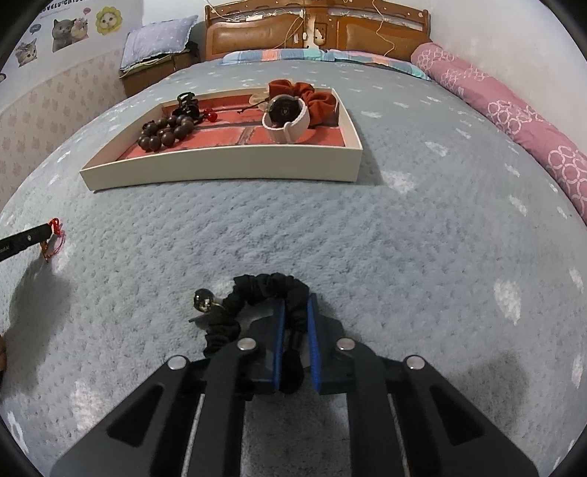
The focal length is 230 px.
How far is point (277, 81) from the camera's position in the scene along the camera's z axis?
0.28m

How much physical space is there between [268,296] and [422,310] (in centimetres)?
9.3

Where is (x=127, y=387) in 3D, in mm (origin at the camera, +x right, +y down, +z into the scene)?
(-95, 85, 83)

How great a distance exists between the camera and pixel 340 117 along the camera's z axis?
26.7cm

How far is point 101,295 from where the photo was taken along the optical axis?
12.0 centimetres

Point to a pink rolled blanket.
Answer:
[517,120]

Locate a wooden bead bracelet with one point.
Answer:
(164, 133)

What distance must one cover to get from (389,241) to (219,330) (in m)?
0.12

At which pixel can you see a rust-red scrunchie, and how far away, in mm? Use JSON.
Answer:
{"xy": [313, 96], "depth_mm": 270}

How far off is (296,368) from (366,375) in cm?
4.6

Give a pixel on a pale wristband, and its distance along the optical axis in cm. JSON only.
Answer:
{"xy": [290, 124], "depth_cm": 22.1}

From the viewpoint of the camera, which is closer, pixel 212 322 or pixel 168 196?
pixel 212 322

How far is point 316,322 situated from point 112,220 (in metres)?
0.21

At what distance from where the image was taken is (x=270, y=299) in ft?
0.41

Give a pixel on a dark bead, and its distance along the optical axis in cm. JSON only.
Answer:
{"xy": [201, 298], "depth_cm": 11.7}

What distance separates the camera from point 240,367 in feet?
0.22

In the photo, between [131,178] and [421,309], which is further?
[131,178]

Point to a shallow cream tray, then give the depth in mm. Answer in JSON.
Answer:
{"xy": [220, 166], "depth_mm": 188}

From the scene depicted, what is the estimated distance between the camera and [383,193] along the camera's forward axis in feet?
0.61

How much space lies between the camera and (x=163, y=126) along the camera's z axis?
28.9 centimetres

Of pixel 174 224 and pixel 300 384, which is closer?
pixel 300 384

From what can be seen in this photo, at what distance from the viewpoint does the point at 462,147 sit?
0.902 feet

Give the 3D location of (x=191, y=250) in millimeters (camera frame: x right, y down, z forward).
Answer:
(-71, 8, 148)
